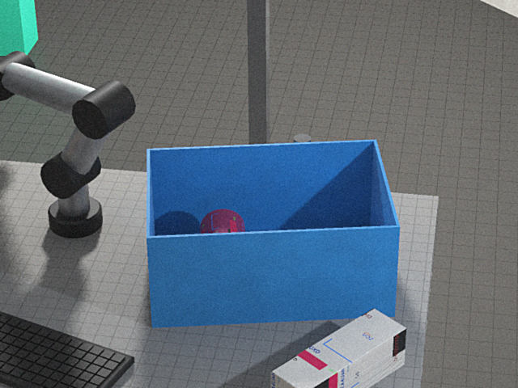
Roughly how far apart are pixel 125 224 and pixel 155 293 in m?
0.30

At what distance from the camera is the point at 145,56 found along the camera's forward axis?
4.74 meters

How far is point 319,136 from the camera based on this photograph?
4262 millimetres

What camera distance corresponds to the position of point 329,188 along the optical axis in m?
2.28

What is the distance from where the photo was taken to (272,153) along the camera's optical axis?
88.11 inches

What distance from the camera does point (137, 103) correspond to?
4.45 meters

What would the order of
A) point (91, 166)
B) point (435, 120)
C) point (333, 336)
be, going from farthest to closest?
1. point (435, 120)
2. point (91, 166)
3. point (333, 336)

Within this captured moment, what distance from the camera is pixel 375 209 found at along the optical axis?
225.6 centimetres

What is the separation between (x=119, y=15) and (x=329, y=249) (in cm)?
314.1

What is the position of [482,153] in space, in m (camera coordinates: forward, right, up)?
(4.166, 0.691, 0.126)

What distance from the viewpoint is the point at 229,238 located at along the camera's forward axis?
2014 millimetres

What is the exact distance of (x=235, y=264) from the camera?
204.1cm

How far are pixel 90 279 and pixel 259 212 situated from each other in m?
0.31

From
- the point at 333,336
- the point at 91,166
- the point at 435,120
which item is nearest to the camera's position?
the point at 333,336

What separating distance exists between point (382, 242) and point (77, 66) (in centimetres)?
281.2

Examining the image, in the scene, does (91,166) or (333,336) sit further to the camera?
(91,166)

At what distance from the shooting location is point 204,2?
511.8 cm

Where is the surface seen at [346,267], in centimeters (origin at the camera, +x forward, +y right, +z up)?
(205.8, 13.4, -11.3)

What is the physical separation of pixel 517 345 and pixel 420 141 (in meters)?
1.02

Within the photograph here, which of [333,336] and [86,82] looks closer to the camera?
[333,336]

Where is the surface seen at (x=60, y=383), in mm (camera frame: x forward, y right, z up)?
(1961, -289, -276)

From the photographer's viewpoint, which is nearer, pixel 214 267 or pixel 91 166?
pixel 214 267

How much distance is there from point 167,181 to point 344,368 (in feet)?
1.70
